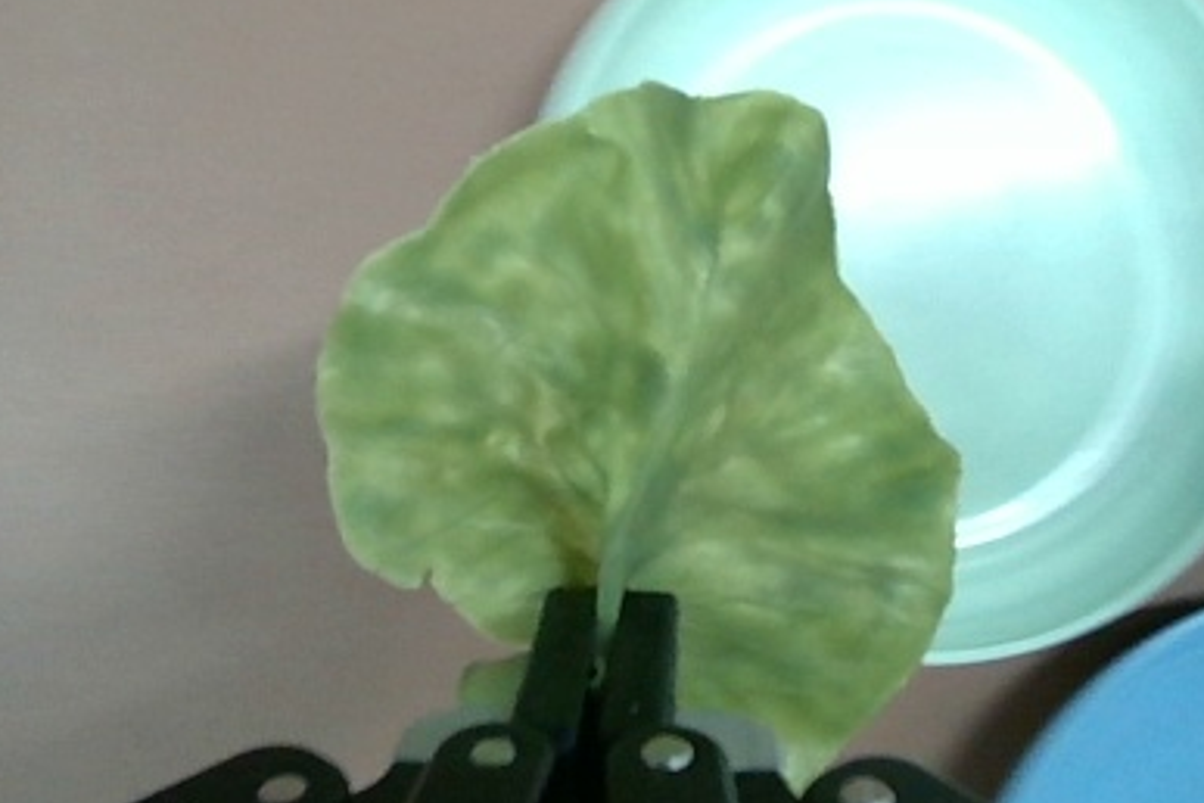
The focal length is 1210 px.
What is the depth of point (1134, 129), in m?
0.328
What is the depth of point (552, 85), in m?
0.312
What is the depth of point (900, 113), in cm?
32.0
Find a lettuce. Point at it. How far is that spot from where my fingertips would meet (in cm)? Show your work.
Where the fingertips would meet: pixel (609, 699), depth ≈ 16.4 cm
Lettuce: pixel (617, 378), depth ≈ 15.2 cm
Forward = object depth - fingertip depth = 15.2 - 16.4 = -1.2 cm
Right of the fingertips ≈ 0.2 cm
Down from the fingertips ≈ -4.5 cm
Distance = √(forward² + right² + down²) = √((-1.2)² + 0.2² + (-4.5)²) = 4.7 cm
